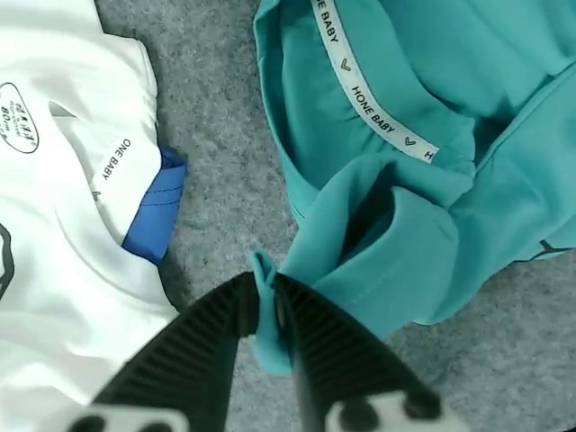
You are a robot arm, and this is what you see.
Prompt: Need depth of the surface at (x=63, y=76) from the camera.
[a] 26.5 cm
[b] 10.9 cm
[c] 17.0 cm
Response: c

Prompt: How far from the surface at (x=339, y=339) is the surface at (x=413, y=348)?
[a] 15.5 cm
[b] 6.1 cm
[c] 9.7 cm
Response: a

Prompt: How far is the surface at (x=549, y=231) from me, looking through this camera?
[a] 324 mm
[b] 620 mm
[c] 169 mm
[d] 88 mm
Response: c

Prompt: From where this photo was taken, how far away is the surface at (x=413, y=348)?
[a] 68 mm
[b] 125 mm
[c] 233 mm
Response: c

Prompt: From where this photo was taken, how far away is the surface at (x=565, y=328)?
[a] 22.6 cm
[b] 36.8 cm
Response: a

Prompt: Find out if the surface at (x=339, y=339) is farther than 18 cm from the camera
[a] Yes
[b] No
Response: b

